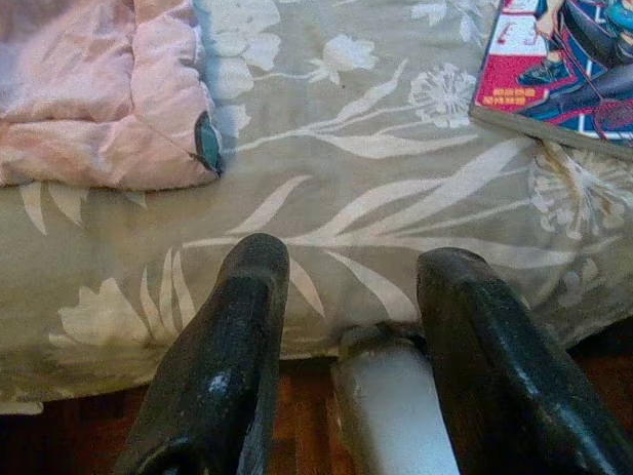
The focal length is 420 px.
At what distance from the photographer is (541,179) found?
272 mm

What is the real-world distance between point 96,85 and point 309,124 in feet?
0.459

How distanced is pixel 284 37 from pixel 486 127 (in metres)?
0.165

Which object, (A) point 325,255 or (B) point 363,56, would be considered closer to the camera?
(A) point 325,255

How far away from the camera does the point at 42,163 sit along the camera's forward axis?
0.255 metres

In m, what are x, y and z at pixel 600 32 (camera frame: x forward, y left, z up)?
(0.300, -0.209, 0.151)

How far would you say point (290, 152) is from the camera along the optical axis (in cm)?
28.1

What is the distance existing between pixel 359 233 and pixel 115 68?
196mm

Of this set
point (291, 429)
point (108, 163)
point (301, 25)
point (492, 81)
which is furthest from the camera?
point (291, 429)

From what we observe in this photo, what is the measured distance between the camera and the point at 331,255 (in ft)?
0.883

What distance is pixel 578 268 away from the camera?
0.273 m

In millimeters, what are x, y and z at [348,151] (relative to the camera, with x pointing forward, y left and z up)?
(282, -22, 58)

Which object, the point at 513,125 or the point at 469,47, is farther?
the point at 469,47

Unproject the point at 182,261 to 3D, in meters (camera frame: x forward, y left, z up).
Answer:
(0.267, 0.085, -0.015)

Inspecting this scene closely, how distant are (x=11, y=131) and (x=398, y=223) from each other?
0.810ft

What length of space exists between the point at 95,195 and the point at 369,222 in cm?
17.6

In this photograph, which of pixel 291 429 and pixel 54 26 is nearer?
pixel 54 26

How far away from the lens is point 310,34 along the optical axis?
0.320 metres

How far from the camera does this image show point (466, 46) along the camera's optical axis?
31.1 cm

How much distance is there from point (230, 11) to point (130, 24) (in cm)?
7.6

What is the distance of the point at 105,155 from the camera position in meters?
0.254

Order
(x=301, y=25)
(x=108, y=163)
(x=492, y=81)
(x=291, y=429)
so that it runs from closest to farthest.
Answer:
(x=108, y=163)
(x=492, y=81)
(x=301, y=25)
(x=291, y=429)

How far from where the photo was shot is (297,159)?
28.0 centimetres
